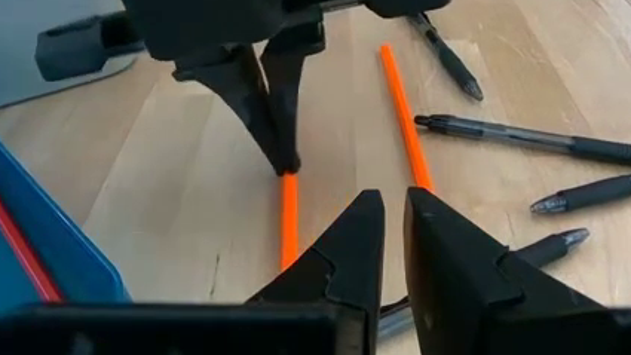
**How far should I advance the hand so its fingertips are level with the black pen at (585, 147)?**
5.8 in.

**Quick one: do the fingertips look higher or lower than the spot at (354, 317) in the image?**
Higher.

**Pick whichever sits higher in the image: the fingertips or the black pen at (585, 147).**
The black pen at (585, 147).

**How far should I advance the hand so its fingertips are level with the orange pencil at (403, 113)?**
7.2 in.

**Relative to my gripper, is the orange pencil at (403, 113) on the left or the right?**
Right.

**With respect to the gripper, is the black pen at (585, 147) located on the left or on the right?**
Right.

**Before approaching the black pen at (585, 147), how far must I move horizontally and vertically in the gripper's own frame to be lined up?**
4.7 in to the right, then 1.7 in down.

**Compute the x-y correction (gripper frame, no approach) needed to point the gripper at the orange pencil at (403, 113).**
0.8 in to the right, then 1.4 in down.

